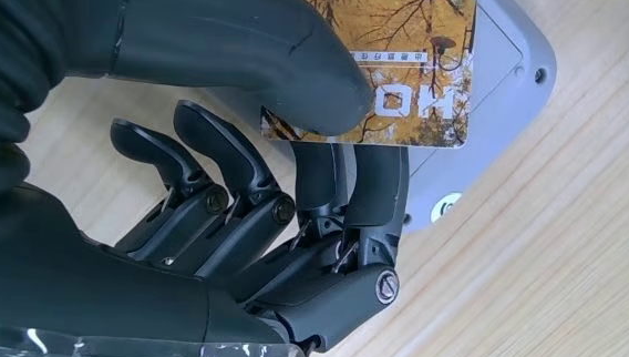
closer to camera (the card at pixel (385, 10) vs the reader at pixel (508, 77)) = The card
dist the card at pixel (385, 10) to the reader at pixel (508, 77) = 5.6 cm
the spot at (277, 159) depth (from camera) = 18.4 cm
the spot at (487, 236) depth = 20.0 cm
depth reading for the spot at (375, 39) = 12.6 cm
